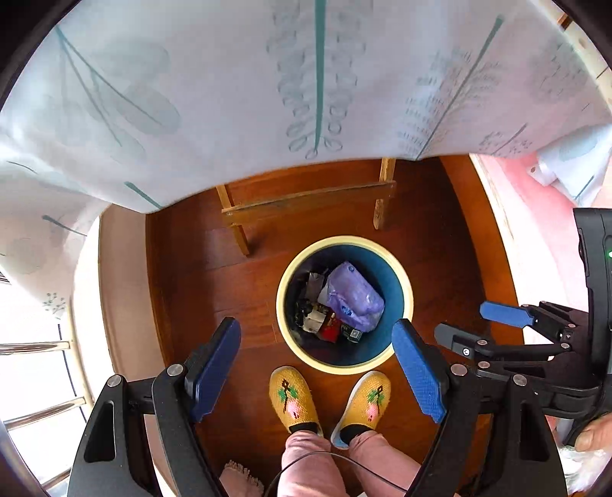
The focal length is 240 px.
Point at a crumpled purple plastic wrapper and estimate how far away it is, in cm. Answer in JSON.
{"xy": [354, 300], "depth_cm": 49.9}
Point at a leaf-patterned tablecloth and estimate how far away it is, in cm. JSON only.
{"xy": [268, 84], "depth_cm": 8.3}
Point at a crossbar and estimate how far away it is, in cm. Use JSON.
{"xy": [306, 201], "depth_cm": 53.1}
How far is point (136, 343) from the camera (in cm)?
41.3
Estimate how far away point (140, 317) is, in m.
0.460
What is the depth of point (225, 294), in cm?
63.4
